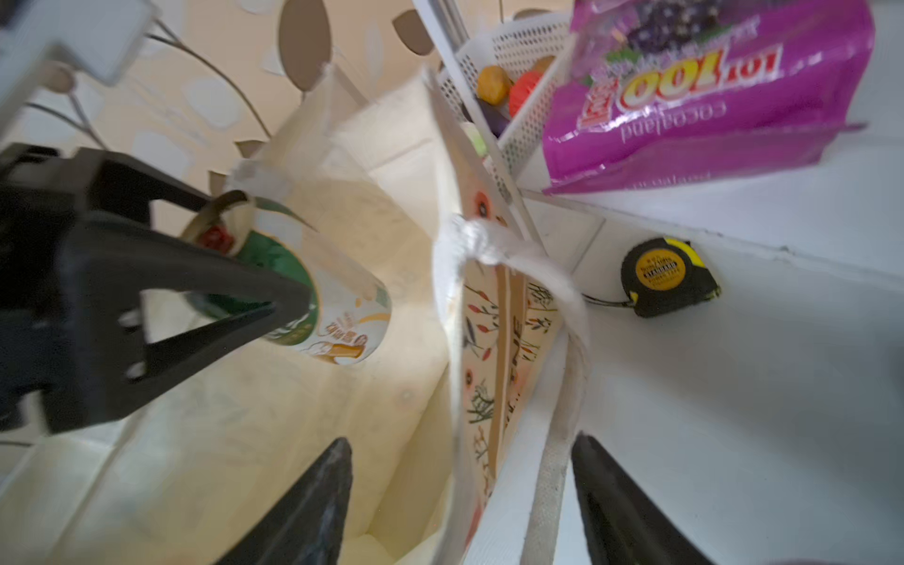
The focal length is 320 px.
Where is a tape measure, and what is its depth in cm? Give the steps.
Pixel: (667, 277)
Edge pixels: (638, 245), (659, 315)
Span in pixels = √((659 - 638)² + (315 - 245)²) = 73 px
Physical span ≈ 6.9 cm
Distance = focal length · physical span / span in pixels = 320 · 6.9 / 73 = 30.2 cm
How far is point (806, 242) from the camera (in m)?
0.155
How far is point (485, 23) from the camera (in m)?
0.613
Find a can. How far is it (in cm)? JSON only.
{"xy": [332, 302], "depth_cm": 18.5}
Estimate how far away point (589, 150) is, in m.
0.179
